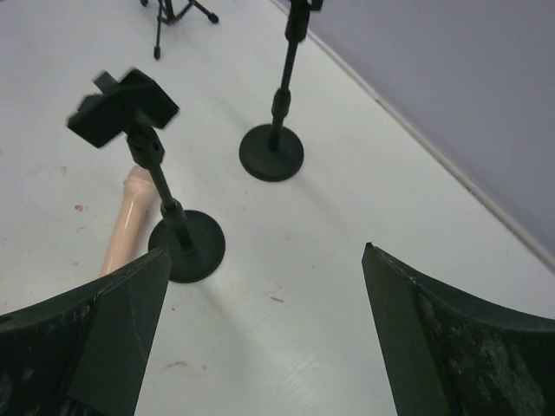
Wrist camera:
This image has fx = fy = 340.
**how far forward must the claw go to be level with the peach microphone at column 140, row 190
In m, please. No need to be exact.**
0.25m

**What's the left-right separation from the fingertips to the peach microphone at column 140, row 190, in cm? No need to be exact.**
19cm to the left

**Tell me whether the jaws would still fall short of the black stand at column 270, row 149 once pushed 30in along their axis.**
Nope

